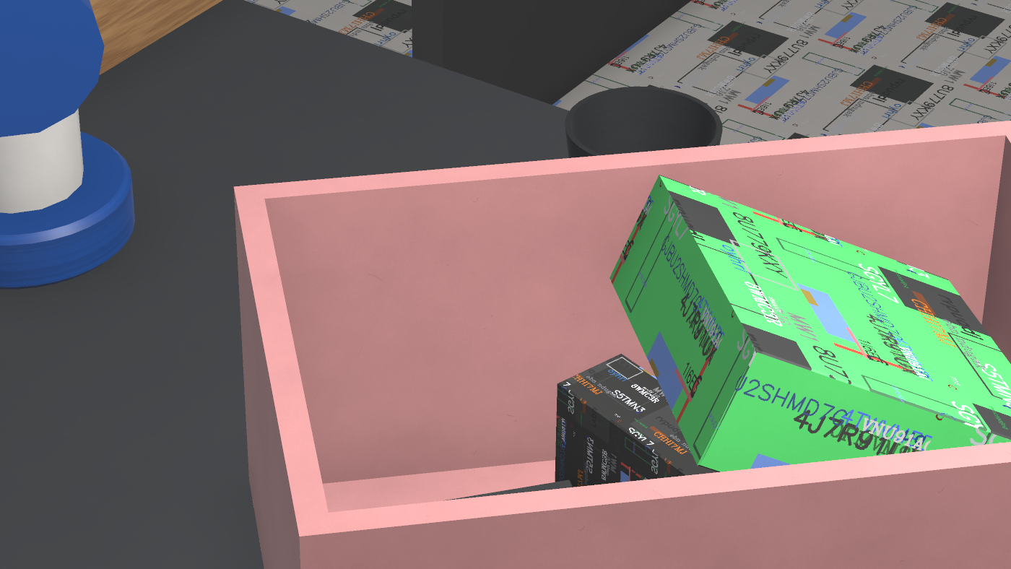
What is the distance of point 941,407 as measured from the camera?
1157 mm

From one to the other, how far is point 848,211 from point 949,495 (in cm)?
25.0

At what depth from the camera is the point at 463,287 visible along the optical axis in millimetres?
1312

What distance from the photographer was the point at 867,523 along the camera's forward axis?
43.66 inches

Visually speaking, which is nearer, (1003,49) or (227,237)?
(227,237)

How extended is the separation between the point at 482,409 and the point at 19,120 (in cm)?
30.5

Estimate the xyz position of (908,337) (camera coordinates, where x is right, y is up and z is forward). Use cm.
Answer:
(17.8, -2.4, 122.7)

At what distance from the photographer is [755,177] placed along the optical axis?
1308mm

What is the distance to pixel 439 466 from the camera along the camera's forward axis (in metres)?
1.368

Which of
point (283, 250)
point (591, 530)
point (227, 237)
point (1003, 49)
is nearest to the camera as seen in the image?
point (591, 530)

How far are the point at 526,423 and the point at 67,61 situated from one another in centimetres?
31.4

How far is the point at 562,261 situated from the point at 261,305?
18.1 cm

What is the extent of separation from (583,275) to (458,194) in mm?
80

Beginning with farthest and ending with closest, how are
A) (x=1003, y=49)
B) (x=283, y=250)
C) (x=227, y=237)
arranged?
(x=1003, y=49), (x=227, y=237), (x=283, y=250)

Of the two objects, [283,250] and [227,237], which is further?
[227,237]

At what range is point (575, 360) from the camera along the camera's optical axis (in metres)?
1.348

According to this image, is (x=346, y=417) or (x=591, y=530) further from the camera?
(x=346, y=417)

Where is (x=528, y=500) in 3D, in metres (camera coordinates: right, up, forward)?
(0.009, -0.084, 1.081)

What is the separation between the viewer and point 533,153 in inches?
64.29

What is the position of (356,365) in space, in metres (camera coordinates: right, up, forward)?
(-0.071, -0.039, 1.326)

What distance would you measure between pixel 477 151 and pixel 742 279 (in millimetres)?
456

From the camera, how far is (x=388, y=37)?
11.967 ft

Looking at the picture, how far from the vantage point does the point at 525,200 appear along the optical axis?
4.237 ft
